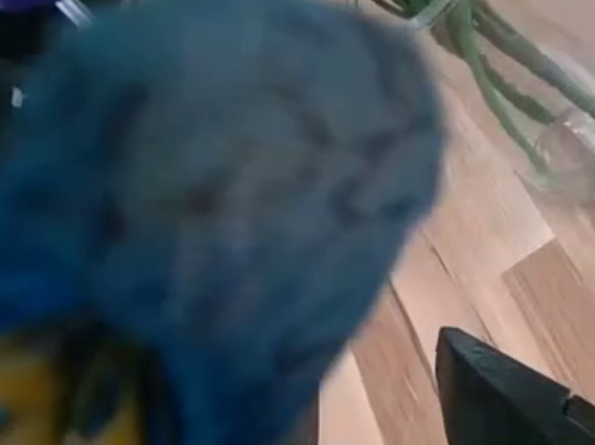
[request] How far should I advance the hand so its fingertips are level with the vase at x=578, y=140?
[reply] 16.6 centimeters
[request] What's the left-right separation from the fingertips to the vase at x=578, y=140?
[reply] right by 10.4 centimeters
